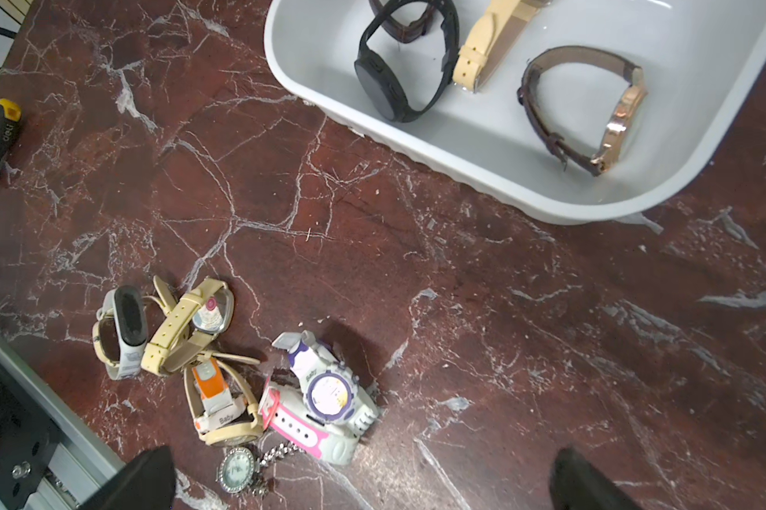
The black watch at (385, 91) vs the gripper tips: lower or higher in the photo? higher
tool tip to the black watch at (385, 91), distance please 202 millimeters
